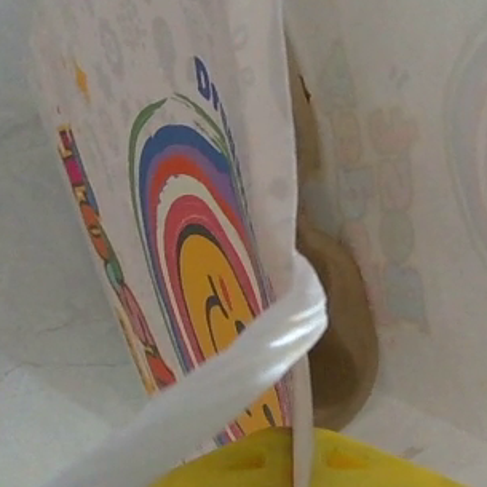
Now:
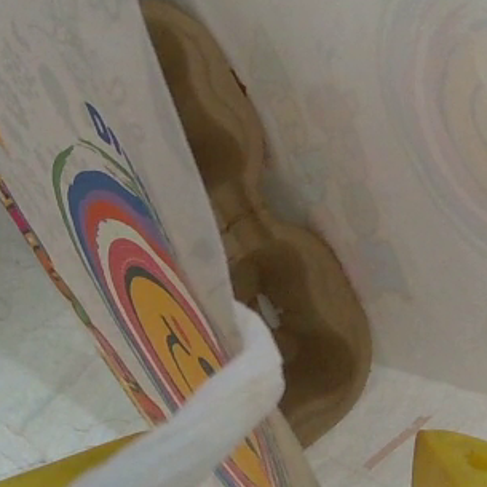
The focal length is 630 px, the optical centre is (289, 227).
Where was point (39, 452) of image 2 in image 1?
hidden
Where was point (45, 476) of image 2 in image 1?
on the gripper
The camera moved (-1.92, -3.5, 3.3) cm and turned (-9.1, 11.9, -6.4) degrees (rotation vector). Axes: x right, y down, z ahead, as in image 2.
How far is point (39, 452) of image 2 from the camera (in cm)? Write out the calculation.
Match in image 1: hidden, so can't triangulate
Estimated depth ≈ 28.2 cm
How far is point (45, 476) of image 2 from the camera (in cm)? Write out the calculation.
Match in image 1: it moves with the camera, so can't triangulate
Estimated depth ≈ 7.6 cm
